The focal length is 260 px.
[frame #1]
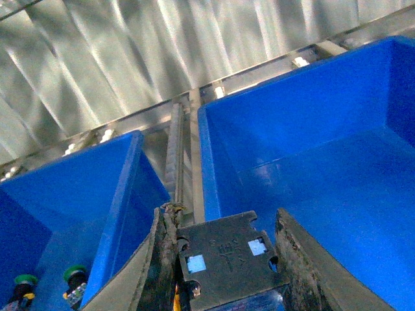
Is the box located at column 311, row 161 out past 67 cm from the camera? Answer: Nope
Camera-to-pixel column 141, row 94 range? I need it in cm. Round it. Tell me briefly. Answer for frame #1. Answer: Pixel column 141, row 94 sits about 94 cm away.
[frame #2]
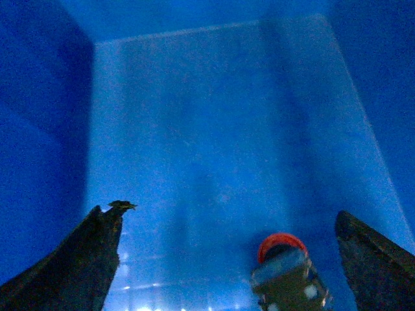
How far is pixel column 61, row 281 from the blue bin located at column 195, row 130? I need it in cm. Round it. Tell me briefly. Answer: I get 22 cm.
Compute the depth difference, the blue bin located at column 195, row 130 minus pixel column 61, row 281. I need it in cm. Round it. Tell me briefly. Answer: Close to 21 cm.
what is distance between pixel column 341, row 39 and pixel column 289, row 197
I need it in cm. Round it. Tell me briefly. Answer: That's roughly 20 cm.
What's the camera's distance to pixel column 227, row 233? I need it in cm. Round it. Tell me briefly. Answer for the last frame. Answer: 24 cm, roughly.
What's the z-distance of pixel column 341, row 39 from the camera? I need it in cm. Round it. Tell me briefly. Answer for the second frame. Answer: That's 30 cm.
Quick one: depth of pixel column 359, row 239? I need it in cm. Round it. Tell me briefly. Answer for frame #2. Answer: Approximately 9 cm.
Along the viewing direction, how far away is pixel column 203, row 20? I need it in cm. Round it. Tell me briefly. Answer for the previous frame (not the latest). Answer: 85 cm, roughly.
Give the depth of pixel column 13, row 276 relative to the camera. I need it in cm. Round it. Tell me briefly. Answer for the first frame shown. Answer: Depth: 48 cm.
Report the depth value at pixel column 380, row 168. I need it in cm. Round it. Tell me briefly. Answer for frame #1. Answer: Looks like 44 cm.
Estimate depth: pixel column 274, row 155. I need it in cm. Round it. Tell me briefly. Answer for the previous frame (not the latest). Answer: Somewhere near 53 cm.
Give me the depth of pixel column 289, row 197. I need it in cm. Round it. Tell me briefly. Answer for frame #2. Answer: I'd say 25 cm.
